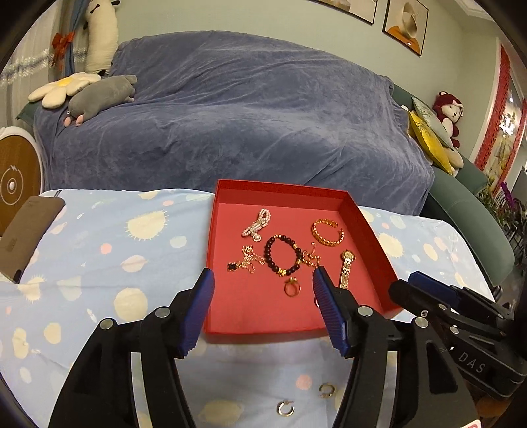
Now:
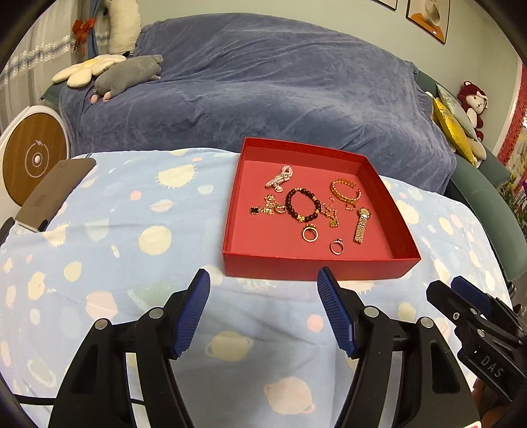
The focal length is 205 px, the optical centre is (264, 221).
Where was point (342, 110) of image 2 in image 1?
[318, 133]
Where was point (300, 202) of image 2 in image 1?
[280, 252]
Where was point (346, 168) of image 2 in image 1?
[327, 205]
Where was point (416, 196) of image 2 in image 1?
[399, 225]
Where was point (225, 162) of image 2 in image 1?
[198, 207]
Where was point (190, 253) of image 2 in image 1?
hidden
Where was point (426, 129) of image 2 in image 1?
[403, 145]
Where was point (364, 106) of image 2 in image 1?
[340, 126]
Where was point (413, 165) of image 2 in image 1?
[391, 184]
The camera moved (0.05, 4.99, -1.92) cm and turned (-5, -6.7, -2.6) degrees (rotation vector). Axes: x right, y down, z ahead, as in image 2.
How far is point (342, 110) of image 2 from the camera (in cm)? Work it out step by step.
Match in image 1: (318, 133)
Lens distortion: too large to triangulate
Depth ≈ 75.4 cm
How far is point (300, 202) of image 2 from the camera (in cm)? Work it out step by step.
Match in image 1: (280, 252)
Lens distortion: small
With the camera's turn undone = (280, 252) rotated by (5, 6.7, 2.6) degrees = (303, 235)
Shift in y = 235 - 202 = 33 px
Pixels from centre = 235 - 221 = 14 px
Depth = (focal length · move down - pixels from centre · move ahead) / shift = (205 · 4.99 - 14 · (-1.92)) / 33 = (1022.95 - (-26.88)) / 33 = 1049.83 / 33 = 31.8 cm
